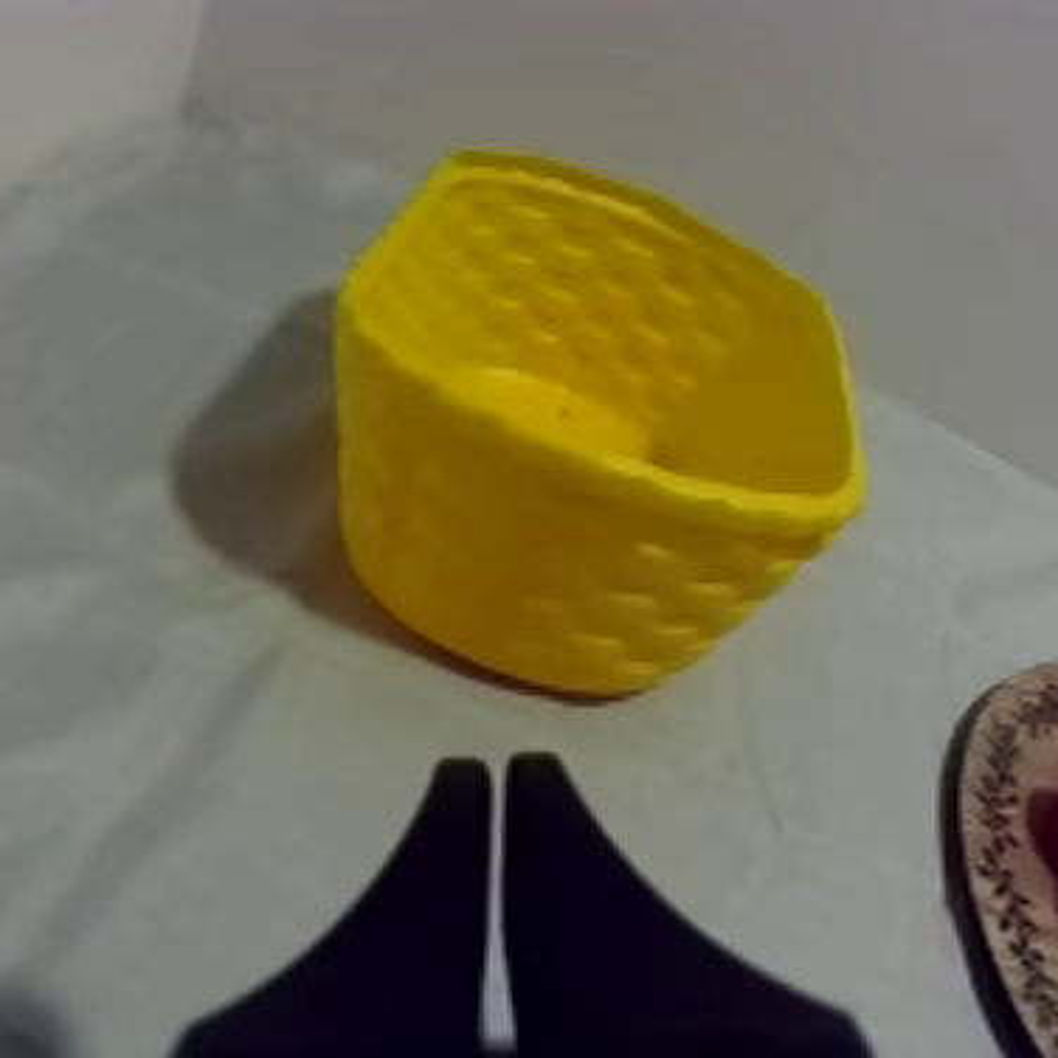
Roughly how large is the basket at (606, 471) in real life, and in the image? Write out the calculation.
Physical size ~ 17.6 cm
Opposite edges: (342, 302), (801, 565)
Size in pixels = sqrt((801 - 342)**2 + (565 - 302)**2) = 529 px
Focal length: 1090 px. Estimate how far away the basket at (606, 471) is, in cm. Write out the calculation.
Distance = focal length * physical size / size in pixels = 1090 * 17.6 / 529 = 36.3 cm
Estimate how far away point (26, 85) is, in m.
0.538
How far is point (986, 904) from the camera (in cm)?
34.7
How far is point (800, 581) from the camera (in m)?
0.474
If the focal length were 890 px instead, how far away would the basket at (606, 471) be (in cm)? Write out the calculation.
Distance = focal length * physical size / size in pixels = 890 * 17.6 / 529 = 29.6 cm
